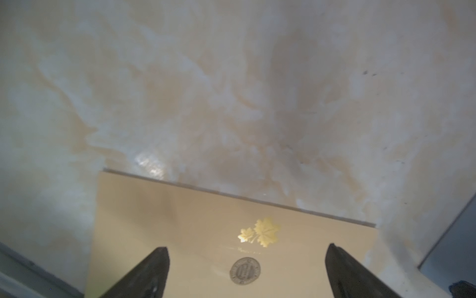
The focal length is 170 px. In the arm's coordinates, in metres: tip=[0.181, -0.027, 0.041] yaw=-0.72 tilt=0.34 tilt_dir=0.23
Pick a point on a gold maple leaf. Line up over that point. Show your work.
Gold maple leaf: pixel (259, 231)
Spot straight below the gripper: (235, 220)
Offset right in the image ≈ 0.020 m
Offset up in the image ≈ -0.011 m
Image right, in the arm's axes = (cos(yaw), sin(yaw)) = (cos(-0.72), sin(-0.72)) = (0.752, -0.659)
Image up, in the arm's axes = (-sin(yaw), cos(yaw)) = (0.659, 0.752)
Move = offset right × image right + offset up × image up = 0.020 × (0.752, -0.659) + (-0.011) × (0.659, 0.752) = (0.008, -0.021) m
New position = tip + move = (0.181, -0.027) + (0.008, -0.021) = (0.189, -0.048) m
Length of the move = √(0.008² + (-0.021)²) = 0.022 m
Lined up to begin with (within 0.02 m)? 0.022 ≥ 0.02, so no
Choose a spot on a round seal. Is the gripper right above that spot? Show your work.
Round seal: pixel (245, 271)
Spot straight below the gripper: (235, 220)
Offset right in the image ≈ 0.007 m
Offset up in the image ≈ -0.043 m
Image right, in the arm's axes = (cos(yaw), sin(yaw)) = (cos(-0.72), sin(-0.72)) = (0.752, -0.659)
Image up, in the arm's axes = (-sin(yaw), cos(yaw)) = (0.659, 0.752)
Move = offset right × image right + offset up × image up = 0.007 × (0.752, -0.659) + (-0.043) × (0.659, 0.752) = (-0.023, -0.037) m
New position = tip + move = (0.181, -0.027) + (-0.023, -0.037) = (0.158, -0.064) m
Length of the move = √((-0.023)² + (-0.037)²) = 0.044 m
Lined up (within 0.02 m)? 0.044 ≥ 0.02, so no
